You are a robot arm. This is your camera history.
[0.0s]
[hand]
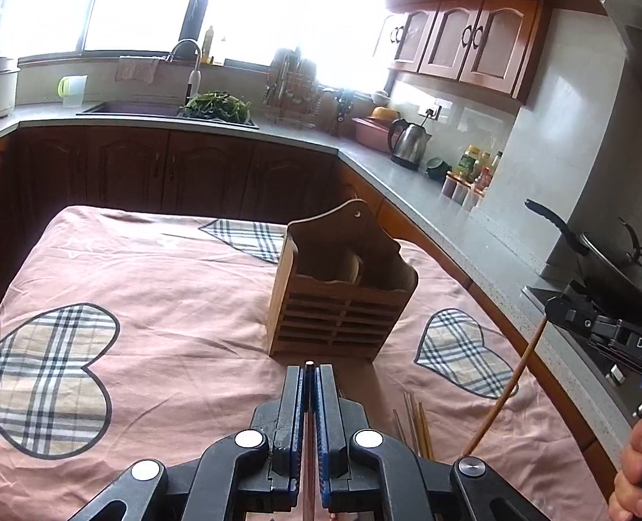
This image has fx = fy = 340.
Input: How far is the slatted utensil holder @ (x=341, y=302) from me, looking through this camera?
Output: It's about 14.1 in away.
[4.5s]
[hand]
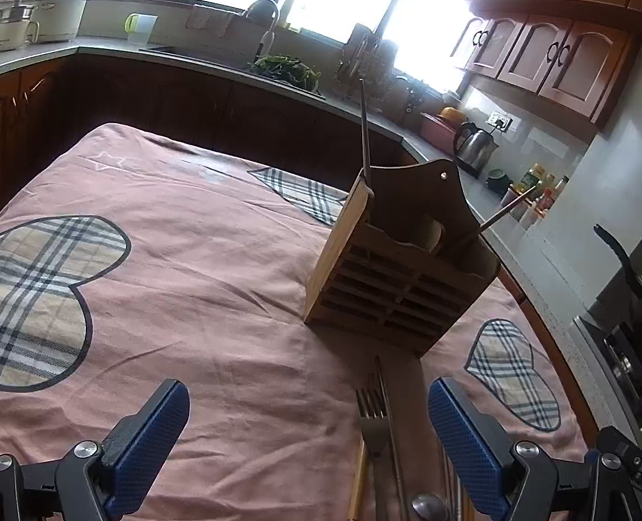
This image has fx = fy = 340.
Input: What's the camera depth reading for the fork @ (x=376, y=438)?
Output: Somewhere near 9.3 in.
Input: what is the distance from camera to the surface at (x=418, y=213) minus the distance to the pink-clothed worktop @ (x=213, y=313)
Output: Approximately 1.7 in.
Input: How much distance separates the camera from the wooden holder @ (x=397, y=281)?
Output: The depth is 11.3 in.
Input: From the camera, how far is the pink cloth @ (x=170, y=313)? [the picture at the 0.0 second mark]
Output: It's about 15.1 in away.
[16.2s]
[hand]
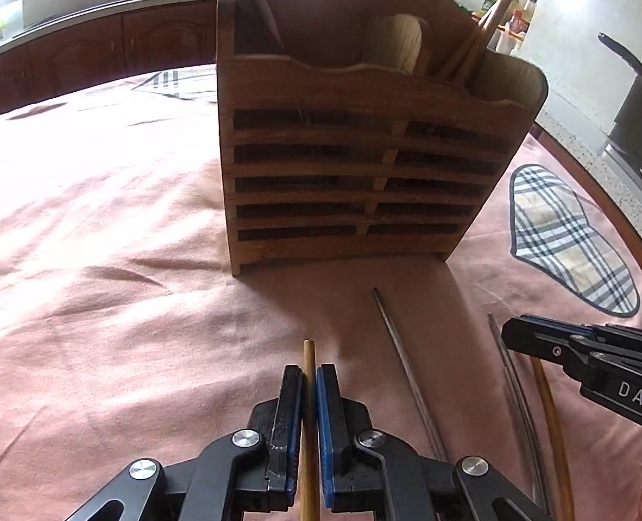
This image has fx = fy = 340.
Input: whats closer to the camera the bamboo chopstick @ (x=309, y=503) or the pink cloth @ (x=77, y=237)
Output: The bamboo chopstick sits closer.
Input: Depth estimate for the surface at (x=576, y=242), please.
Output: 10.3 in.
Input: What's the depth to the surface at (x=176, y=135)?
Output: The depth is 9.9 in.
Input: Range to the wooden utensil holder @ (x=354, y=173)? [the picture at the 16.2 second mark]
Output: Close to 5.6 in.
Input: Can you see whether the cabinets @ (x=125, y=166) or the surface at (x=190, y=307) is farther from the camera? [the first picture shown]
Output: My answer is the cabinets @ (x=125, y=166).
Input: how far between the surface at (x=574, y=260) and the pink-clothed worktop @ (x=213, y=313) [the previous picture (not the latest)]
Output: Looks like 38.4 in.
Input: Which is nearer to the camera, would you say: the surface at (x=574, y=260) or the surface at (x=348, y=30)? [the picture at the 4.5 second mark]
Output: Closer: the surface at (x=574, y=260)
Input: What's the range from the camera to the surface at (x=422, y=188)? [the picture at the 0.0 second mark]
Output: About 49.0 in from the camera.
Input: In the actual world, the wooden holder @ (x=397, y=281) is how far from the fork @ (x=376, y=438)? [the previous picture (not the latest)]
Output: Around 5.3 in, point to point.
